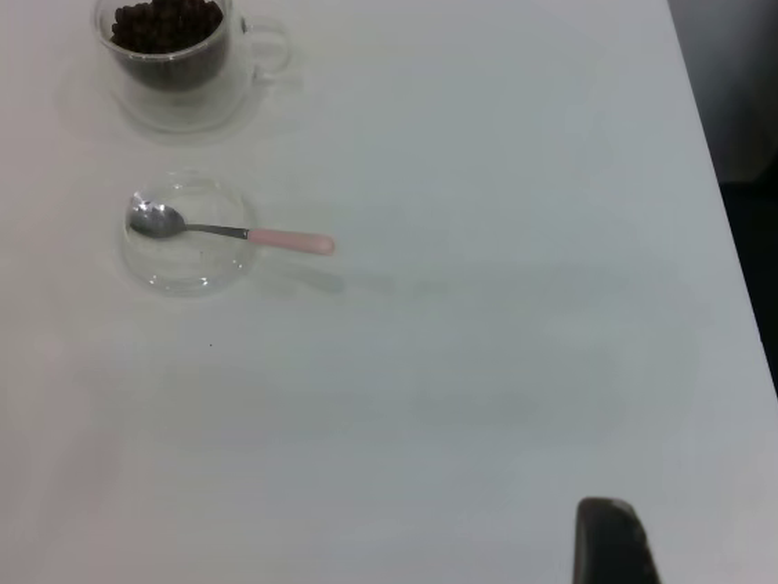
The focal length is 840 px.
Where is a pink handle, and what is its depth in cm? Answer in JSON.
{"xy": [318, 244], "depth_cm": 52.2}
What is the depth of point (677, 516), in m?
0.460
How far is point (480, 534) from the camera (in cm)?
45.2
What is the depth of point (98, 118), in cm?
57.6
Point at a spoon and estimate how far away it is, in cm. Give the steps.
Pixel: (152, 219)
Edges: (129, 214), (323, 254)
Size in pixels = sqrt((323 - 129)^2 + (254 - 214)^2) = 198 px
Physical size: about 12.8 cm
Distance = focal length * physical size / size in pixels = 840 * 12.8 / 198 = 54.3 cm
